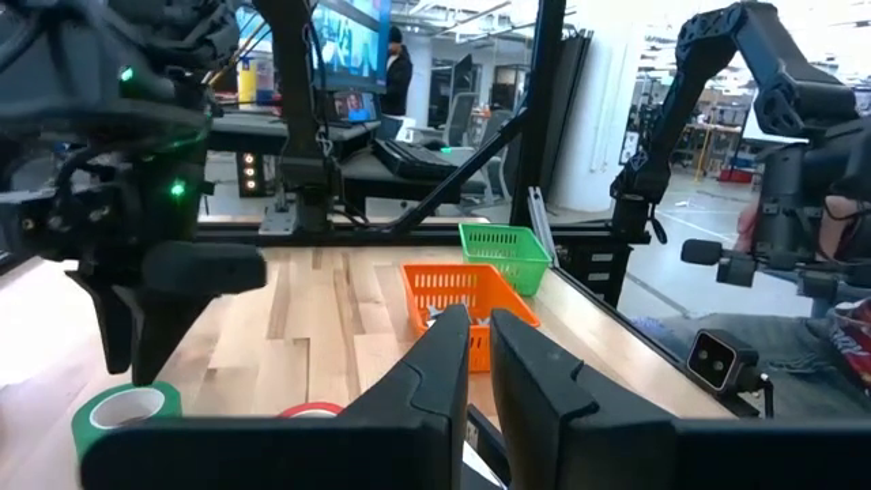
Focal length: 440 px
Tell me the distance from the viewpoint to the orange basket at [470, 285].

about 53.1 cm

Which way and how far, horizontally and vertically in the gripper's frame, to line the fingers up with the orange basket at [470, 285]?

2.5 cm right, 16.7 cm down

